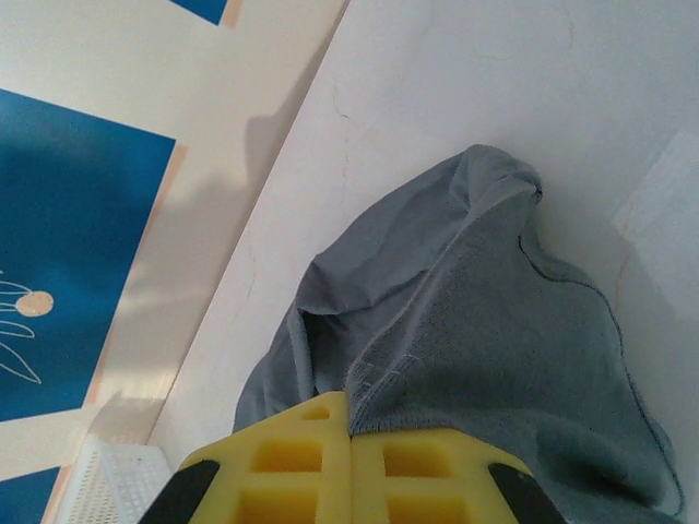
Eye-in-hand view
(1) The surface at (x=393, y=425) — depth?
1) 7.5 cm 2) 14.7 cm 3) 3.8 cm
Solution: 1) 7.5 cm
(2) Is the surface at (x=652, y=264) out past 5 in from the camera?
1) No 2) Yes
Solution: 2) Yes
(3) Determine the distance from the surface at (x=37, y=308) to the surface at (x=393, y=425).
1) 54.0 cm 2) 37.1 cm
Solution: 1) 54.0 cm
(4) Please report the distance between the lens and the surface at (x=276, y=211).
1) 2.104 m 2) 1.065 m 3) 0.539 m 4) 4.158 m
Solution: 3) 0.539 m
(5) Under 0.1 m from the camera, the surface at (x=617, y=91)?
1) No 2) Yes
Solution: 1) No
